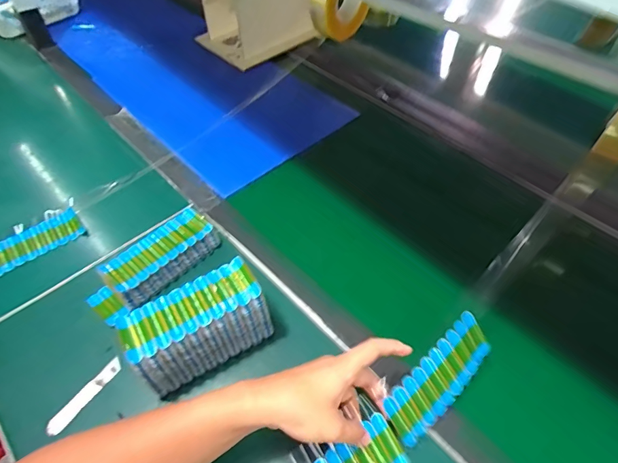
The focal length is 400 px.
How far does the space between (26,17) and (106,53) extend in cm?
22.7

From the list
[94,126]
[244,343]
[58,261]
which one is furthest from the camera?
[94,126]

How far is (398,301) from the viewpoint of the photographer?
1079 mm

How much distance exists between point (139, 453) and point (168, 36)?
91.4 cm

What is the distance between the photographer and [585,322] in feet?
2.30

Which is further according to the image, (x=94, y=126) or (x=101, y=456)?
(x=94, y=126)

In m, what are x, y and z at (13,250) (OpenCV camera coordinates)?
(-0.438, 0.028, 0.591)

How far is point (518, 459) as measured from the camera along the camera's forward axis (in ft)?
2.26

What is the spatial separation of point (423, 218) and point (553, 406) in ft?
1.57

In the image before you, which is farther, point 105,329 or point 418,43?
point 418,43

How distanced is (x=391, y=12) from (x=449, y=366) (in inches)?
41.06

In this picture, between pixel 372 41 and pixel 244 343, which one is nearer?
pixel 244 343

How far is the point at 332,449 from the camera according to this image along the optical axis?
390 millimetres

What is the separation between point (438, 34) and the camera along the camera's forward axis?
1.24 m

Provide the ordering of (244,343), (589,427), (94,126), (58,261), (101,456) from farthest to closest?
(94,126) → (589,427) → (58,261) → (244,343) → (101,456)

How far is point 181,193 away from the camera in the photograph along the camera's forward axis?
26.58 inches

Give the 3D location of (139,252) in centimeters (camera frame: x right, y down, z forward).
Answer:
(-23.4, 2.9, 55.1)

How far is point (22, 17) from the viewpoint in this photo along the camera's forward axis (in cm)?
89.7

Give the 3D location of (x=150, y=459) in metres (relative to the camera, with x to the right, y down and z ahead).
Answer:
(-0.135, 0.195, 0.341)

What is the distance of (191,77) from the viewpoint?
107.9cm

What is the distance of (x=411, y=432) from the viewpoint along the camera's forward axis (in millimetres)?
435

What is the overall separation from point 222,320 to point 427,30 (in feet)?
3.83

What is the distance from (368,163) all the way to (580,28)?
2.245ft
